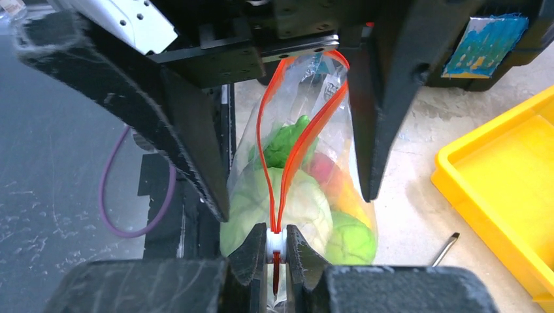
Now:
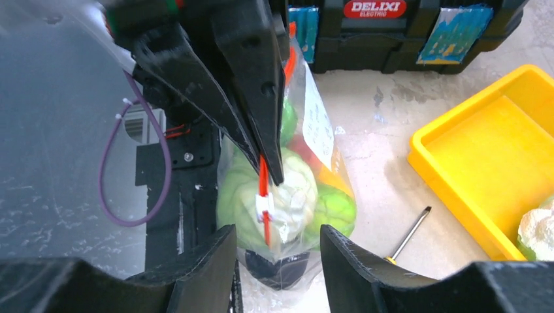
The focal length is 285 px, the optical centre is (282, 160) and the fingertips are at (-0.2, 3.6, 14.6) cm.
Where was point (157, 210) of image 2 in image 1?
[157, 222]
